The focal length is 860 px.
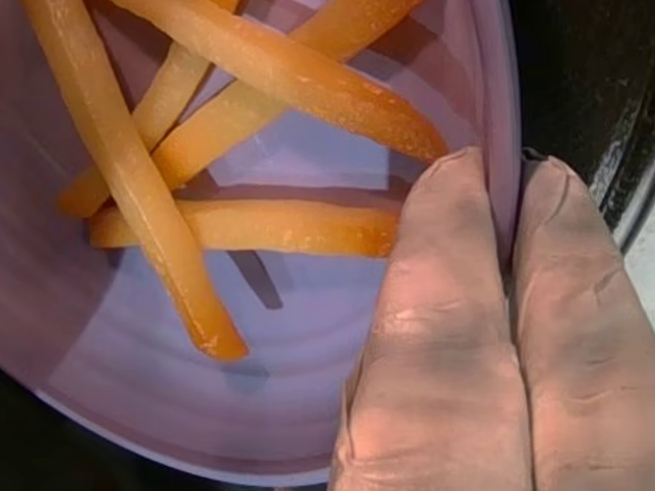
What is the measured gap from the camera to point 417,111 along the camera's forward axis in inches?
5.41

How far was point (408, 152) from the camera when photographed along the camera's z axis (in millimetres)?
139

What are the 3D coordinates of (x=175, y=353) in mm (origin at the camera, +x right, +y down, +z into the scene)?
(-35, 25, 206)

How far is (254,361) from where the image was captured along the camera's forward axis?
0.636ft

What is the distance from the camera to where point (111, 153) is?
0.168m

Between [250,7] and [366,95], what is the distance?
31 millimetres

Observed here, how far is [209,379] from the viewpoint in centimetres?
20.1

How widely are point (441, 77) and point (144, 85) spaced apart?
66 mm

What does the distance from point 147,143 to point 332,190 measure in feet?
0.128

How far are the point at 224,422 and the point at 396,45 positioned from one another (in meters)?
0.099

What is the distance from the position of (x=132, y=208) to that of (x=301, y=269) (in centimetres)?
3.6

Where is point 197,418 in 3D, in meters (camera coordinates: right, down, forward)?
(-0.029, 0.039, 0.200)

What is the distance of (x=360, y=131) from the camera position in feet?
0.457

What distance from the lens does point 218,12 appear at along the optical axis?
147mm

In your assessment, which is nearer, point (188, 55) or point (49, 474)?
point (188, 55)

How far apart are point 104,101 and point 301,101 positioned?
4.6cm

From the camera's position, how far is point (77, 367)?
21.3 cm

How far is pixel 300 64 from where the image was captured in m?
0.139

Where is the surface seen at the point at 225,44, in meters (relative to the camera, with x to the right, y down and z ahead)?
(-0.017, -0.034, 0.145)
